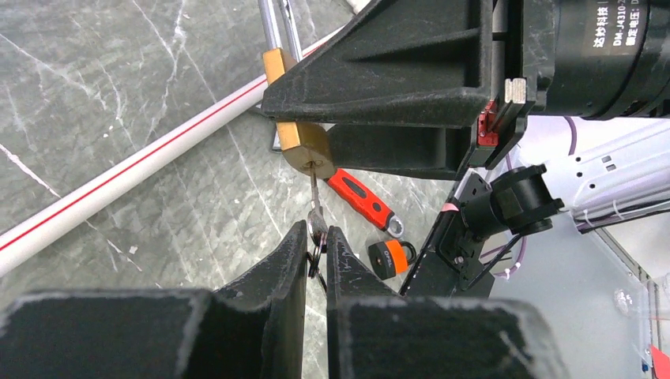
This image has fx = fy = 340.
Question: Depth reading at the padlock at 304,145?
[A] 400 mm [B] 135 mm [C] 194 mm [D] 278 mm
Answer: B

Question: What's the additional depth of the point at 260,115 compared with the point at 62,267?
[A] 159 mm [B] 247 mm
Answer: A

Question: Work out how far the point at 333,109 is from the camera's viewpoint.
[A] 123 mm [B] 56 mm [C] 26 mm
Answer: A

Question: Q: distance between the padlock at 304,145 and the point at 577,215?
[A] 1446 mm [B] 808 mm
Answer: B

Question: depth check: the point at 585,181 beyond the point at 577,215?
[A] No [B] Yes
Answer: A

